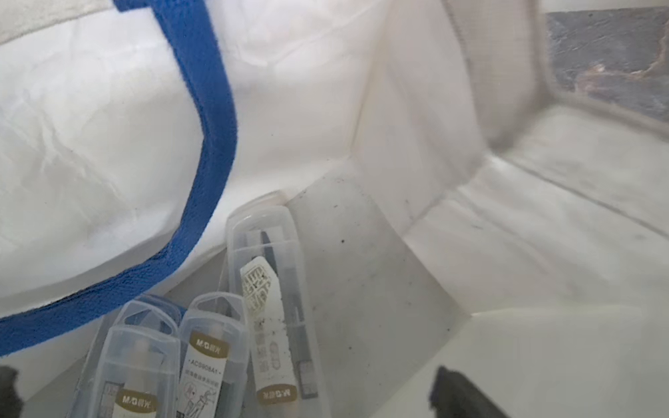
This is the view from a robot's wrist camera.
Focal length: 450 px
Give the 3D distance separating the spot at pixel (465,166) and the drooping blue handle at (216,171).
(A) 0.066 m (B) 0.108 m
(B) 0.108 m
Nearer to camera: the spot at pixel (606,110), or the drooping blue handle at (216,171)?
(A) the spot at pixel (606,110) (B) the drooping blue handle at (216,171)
(A) the spot at pixel (606,110)
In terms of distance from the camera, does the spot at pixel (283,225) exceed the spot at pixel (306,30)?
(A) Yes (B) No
(A) Yes
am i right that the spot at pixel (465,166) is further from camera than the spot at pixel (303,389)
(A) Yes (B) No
(B) No
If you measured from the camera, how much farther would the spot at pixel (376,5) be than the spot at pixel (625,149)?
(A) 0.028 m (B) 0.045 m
(B) 0.045 m
